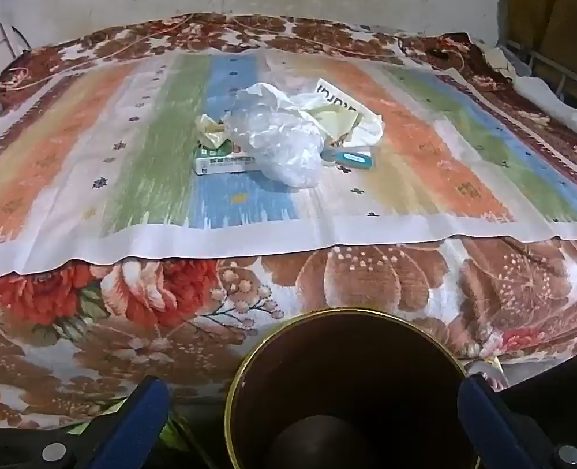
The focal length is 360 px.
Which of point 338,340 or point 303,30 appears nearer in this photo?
point 338,340

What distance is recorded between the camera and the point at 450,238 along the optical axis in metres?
0.38

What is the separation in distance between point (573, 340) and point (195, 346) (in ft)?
2.77

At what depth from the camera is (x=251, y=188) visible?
0.42 meters

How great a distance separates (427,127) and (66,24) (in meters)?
1.41

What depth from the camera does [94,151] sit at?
49.3 centimetres

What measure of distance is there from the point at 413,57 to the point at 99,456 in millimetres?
1379

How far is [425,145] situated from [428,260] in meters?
0.30

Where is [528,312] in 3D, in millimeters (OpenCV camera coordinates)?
(335, 99, 405)

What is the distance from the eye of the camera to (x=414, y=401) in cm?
38.4

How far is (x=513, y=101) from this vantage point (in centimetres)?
99.3

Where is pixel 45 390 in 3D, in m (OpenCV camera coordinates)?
(-0.367, 0.213, 0.398)

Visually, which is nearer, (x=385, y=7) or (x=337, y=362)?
(x=337, y=362)

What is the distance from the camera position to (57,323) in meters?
0.31

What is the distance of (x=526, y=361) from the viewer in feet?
2.19

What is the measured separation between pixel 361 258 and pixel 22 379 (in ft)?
1.58

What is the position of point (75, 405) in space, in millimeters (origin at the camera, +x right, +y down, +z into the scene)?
(-366, 270, 466)

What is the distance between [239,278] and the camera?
33.3 centimetres

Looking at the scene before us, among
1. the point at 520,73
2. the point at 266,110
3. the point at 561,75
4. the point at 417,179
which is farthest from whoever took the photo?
the point at 520,73

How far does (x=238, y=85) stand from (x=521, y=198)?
23.81 inches

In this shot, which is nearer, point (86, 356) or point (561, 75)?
point (86, 356)

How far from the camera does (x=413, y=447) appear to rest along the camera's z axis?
37.3cm

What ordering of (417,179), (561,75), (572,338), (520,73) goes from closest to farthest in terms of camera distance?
(417,179), (572,338), (561,75), (520,73)
